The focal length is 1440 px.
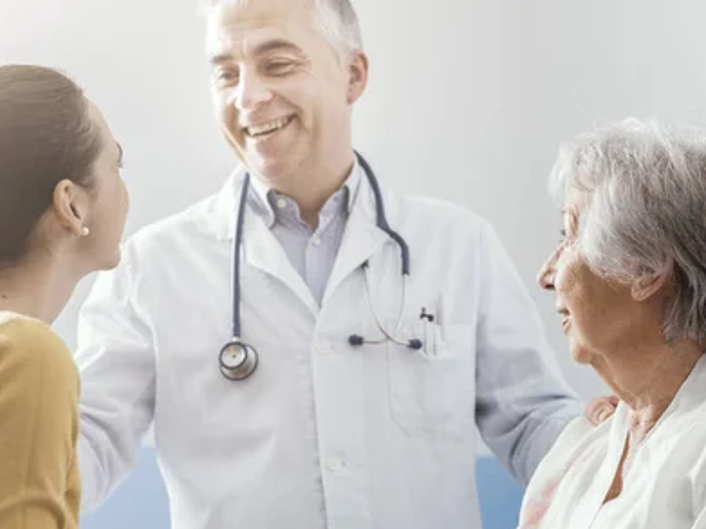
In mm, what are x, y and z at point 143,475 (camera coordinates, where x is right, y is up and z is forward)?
(-450, -454, 3116)

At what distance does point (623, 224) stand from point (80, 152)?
23.6 inches

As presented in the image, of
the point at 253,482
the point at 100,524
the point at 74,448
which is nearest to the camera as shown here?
the point at 74,448

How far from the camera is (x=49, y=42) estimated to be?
3306 mm

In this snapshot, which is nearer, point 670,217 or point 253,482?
point 670,217

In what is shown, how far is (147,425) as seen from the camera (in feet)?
8.22

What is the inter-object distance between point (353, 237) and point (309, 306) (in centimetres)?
16

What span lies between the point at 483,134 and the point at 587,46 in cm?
32

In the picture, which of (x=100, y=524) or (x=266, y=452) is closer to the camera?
(x=266, y=452)

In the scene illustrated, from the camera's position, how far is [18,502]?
4.19ft

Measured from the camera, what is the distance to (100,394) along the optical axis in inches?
95.6

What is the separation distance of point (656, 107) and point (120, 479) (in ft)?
4.82

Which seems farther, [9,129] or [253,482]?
[253,482]

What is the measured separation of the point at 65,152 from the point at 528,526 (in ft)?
2.31

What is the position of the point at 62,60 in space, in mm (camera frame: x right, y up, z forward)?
(-654, 459, 3307)

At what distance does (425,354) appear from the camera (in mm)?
2460

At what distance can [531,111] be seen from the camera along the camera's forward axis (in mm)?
3387

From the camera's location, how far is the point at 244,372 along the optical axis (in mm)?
2402

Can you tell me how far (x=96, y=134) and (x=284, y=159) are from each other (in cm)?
93

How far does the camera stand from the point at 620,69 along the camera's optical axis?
10.7 ft

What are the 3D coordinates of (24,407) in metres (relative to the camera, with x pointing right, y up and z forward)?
(-0.29, -0.13, 1.30)

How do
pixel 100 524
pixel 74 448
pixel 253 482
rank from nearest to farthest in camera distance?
pixel 74 448 → pixel 253 482 → pixel 100 524

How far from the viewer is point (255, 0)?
255 cm
